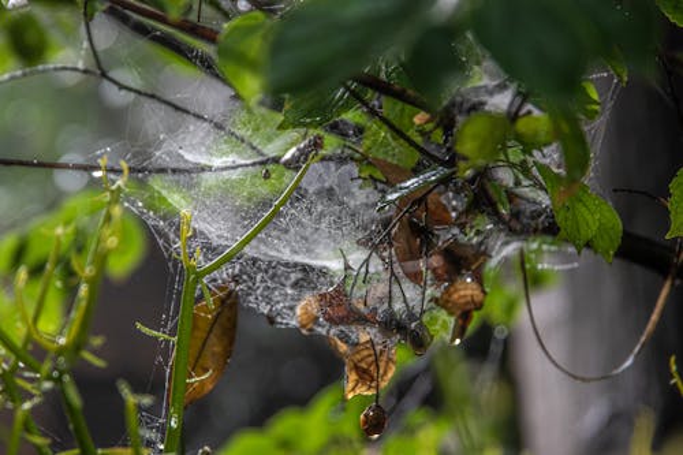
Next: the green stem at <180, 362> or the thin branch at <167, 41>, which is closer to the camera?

green stem

